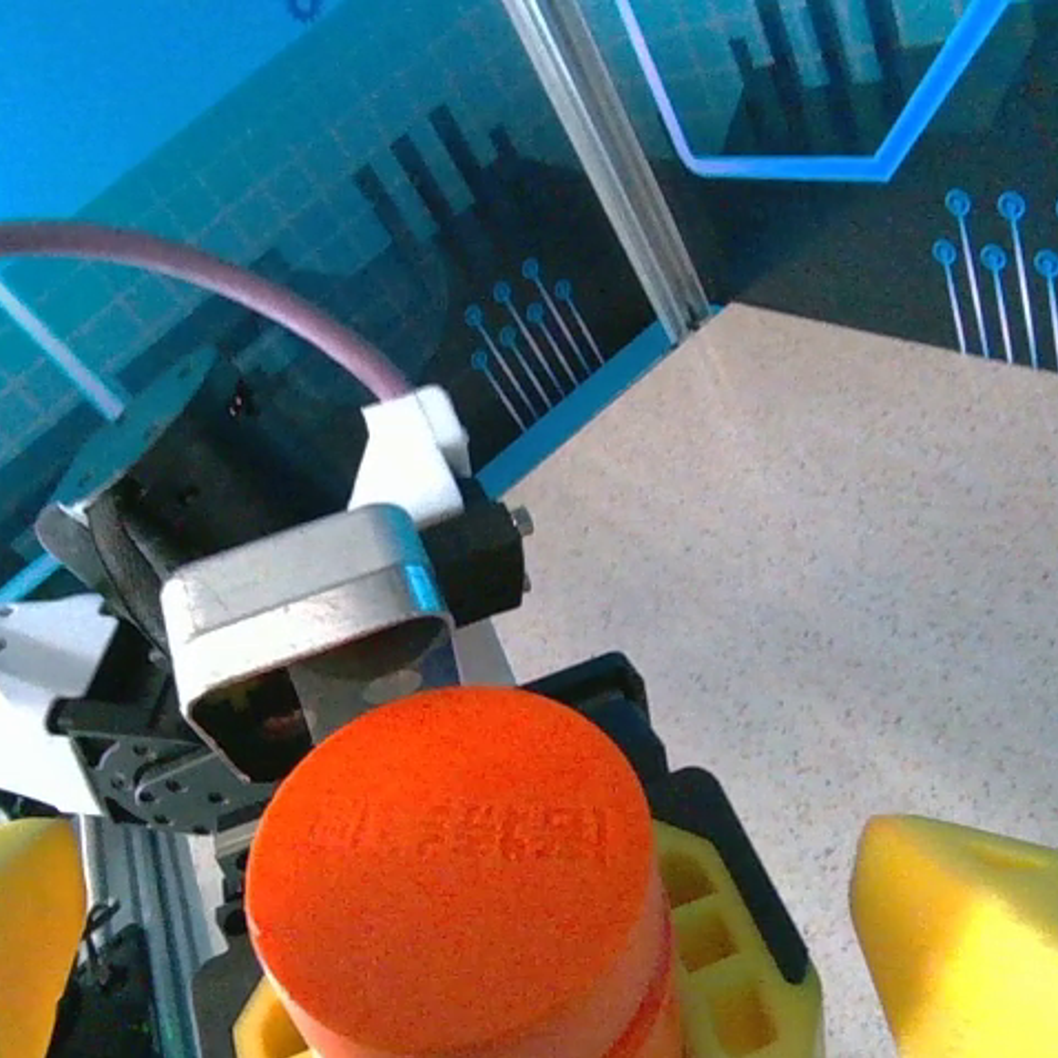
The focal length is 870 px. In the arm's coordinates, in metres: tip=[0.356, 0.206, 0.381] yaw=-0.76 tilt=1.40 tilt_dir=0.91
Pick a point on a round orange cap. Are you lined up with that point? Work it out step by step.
Round orange cap: pixel (450, 851)
Where the gripper would land if it went straight down: (500, 897)
Offset right in the image ~ -0.006 m
Offset up in the image ~ 0.006 m
Image right, in the arm's axes = (cos(yaw), sin(yaw)) = (cos(-0.76), sin(-0.76)) = (0.725, -0.689)
Image up, in the arm's axes = (-sin(yaw), cos(yaw)) = (0.689, 0.725)
Move = offset right * image right + offset up * image up = -0.006 * (0.725, -0.689) + 0.006 * (0.689, 0.725) = (0.000, 0.008) m
Goal = tip + move = (0.356, 0.206) + (0.000, 0.008) = (0.356, 0.214) m
Length of the move = sqrt(0.000**2 + 0.008**2) = 0.008 m
Lined up (within 0.02 m)? 0.008 < 0.02, so yes
